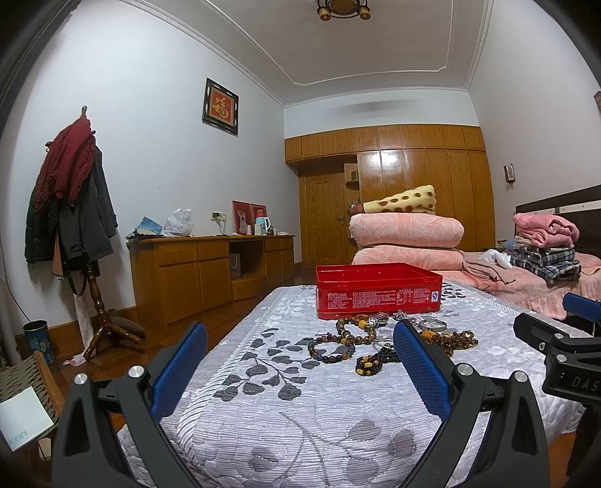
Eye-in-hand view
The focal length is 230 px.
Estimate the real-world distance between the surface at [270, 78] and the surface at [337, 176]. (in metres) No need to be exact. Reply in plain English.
Straight-line distance, the surface at [270, 78] to the surface at [337, 176]: 2.2 m.
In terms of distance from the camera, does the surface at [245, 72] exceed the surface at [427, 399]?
yes
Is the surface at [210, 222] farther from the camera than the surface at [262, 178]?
no
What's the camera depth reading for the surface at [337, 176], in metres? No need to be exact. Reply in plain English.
The z-distance from the camera to the surface at [337, 176] is 4.0 m.
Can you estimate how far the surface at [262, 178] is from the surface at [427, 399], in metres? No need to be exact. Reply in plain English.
The surface at [262, 178] lies at a distance from the surface at [427, 399] of about 3.5 m.
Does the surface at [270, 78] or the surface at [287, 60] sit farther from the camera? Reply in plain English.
Of the surface at [270, 78] and the surface at [287, 60], the one farther from the camera is the surface at [270, 78].
